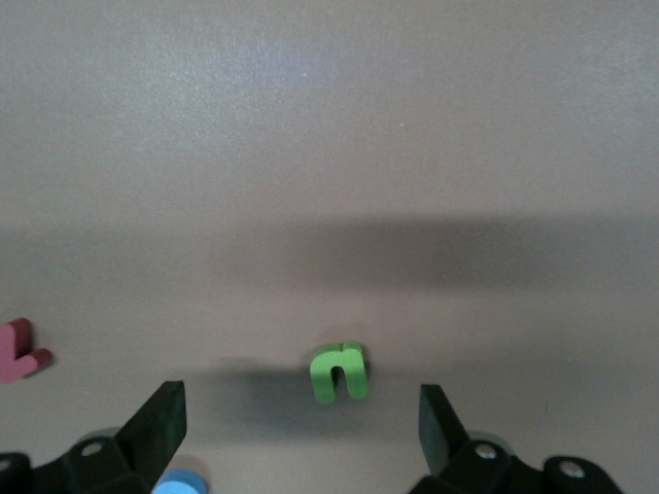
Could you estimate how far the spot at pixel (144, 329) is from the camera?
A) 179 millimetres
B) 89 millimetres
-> A
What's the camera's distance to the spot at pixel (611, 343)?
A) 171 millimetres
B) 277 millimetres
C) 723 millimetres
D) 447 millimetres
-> A
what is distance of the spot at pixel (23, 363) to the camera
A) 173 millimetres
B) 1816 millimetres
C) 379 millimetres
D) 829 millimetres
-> A
